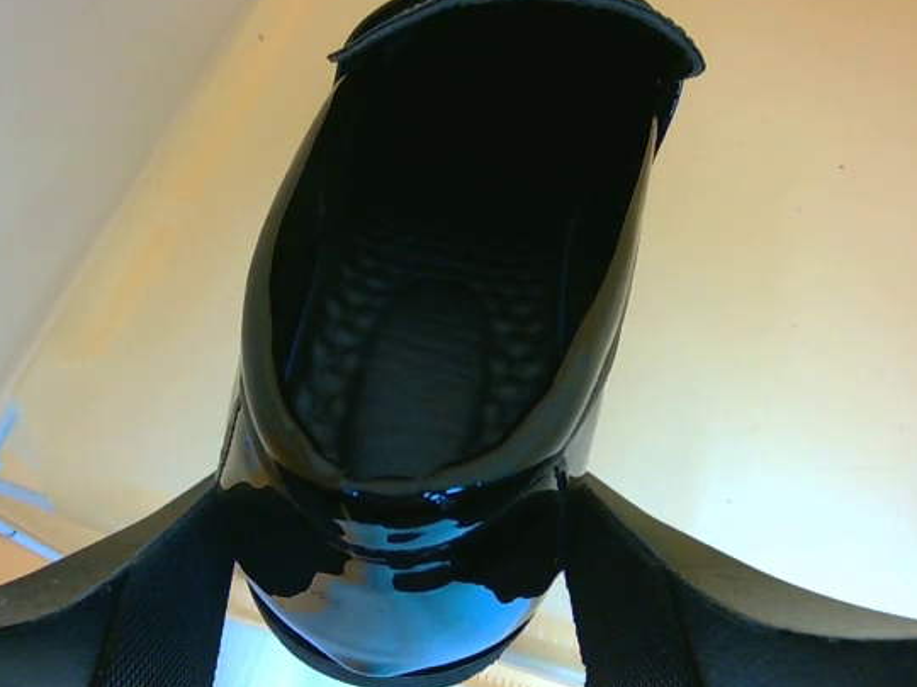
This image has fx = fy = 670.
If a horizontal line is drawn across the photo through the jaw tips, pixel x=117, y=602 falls below it.
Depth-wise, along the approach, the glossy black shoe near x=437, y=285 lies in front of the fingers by 2 cm.
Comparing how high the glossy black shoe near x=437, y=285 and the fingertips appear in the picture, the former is higher.
